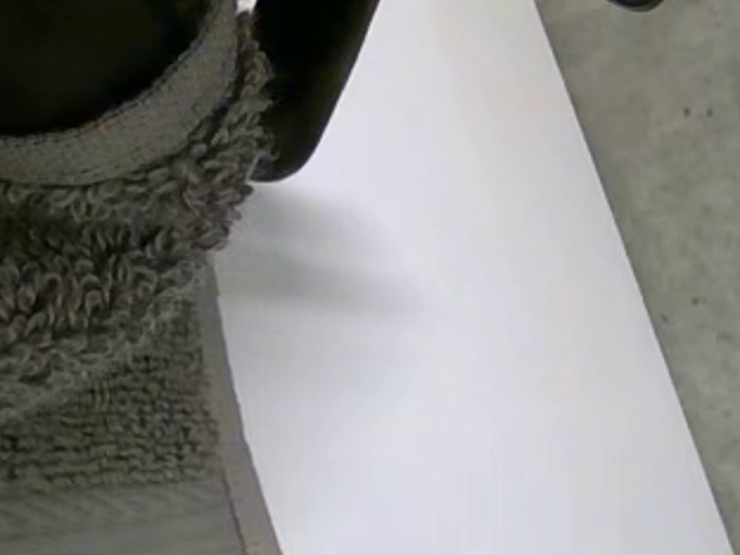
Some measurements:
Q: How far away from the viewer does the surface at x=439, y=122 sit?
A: about 380 mm
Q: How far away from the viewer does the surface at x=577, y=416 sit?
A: about 387 mm
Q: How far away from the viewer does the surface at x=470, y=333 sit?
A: about 329 mm
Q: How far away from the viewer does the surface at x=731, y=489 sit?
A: about 492 mm
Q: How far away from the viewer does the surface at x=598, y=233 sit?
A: about 508 mm
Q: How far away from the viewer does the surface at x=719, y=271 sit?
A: about 510 mm
